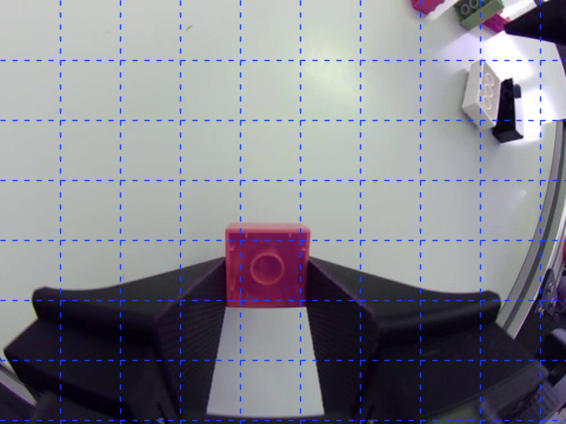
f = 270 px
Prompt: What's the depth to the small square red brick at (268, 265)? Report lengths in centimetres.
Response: Close to 10.4 cm.

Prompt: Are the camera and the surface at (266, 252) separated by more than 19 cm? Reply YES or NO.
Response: NO

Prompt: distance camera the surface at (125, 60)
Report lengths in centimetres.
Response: Around 13.4 cm.

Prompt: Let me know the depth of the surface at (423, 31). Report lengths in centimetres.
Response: Looks like 17.9 cm.

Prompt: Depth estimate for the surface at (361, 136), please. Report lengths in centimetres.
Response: Roughly 16.8 cm.

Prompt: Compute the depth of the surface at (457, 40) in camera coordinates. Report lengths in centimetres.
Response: 18.9 cm or so.

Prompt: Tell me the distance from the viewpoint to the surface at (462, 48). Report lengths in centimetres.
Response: That's 19.0 cm.

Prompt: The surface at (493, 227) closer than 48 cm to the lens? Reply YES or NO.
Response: YES

